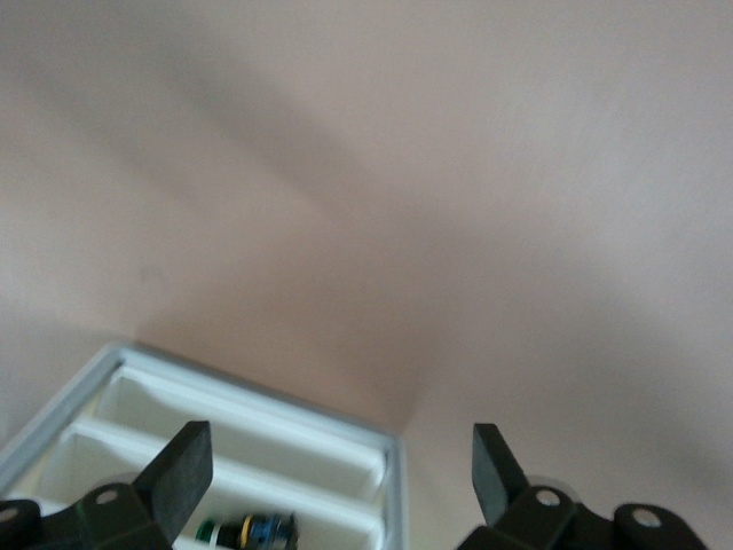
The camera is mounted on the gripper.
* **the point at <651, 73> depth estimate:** 0.278 meters
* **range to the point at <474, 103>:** 0.293 meters
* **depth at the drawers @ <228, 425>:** 0.410 meters
